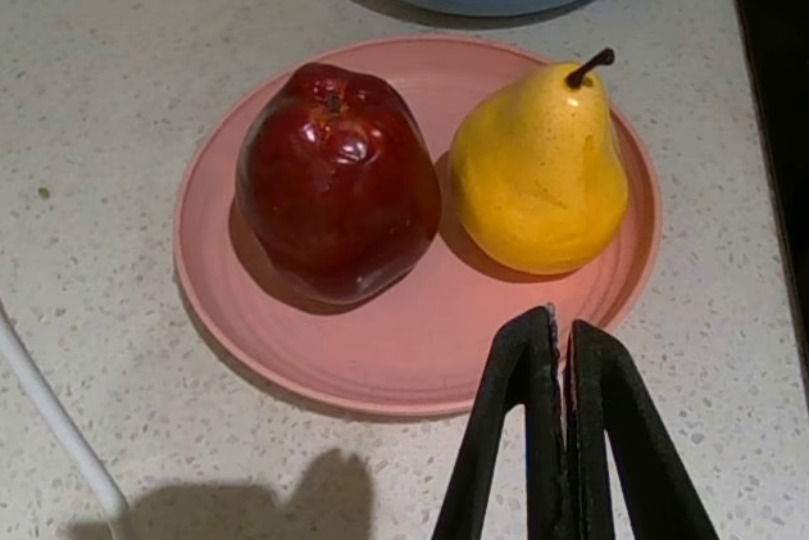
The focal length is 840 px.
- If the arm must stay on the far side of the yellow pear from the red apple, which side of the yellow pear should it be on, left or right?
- Right
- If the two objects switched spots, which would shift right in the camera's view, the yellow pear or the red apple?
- The red apple
